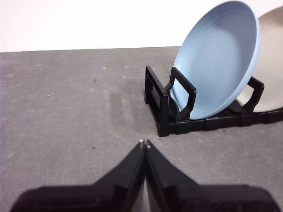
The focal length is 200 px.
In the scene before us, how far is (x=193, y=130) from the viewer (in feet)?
1.11

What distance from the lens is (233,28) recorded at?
32.8 cm

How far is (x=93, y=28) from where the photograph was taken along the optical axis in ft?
2.32

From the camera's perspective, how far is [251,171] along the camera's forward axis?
270 millimetres

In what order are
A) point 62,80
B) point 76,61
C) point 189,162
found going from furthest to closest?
point 76,61 → point 62,80 → point 189,162

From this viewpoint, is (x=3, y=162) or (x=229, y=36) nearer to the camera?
(x=3, y=162)

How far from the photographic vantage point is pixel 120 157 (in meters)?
0.28

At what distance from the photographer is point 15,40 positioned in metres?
0.67

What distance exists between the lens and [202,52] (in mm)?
393

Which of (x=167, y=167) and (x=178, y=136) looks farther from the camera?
(x=178, y=136)

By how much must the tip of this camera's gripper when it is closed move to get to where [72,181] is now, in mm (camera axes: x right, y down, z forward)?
(-89, 66, 116)

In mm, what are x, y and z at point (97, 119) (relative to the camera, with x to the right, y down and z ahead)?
(-85, 24, 358)

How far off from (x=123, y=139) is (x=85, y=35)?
531mm

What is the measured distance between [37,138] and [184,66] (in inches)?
11.91

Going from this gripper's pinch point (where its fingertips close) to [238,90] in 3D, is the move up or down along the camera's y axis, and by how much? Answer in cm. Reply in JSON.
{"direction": "up", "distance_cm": 4.8}

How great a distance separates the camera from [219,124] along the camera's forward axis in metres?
0.34

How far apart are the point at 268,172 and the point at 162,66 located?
16.00 inches

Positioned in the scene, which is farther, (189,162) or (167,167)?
(189,162)

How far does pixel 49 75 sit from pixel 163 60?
340mm

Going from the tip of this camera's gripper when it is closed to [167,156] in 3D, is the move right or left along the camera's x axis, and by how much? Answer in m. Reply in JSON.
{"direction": "right", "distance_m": 0.032}

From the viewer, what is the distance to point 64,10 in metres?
0.66

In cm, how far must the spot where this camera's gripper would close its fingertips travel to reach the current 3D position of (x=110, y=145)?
18.2

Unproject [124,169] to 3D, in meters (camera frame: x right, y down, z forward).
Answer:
(-0.009, 0.029, 0.090)

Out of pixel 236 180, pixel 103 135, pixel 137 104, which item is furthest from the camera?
pixel 137 104

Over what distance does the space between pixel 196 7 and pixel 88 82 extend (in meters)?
0.52

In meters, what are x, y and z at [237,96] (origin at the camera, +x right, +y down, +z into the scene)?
(0.122, -0.014, 0.268)

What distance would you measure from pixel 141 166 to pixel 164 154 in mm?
193
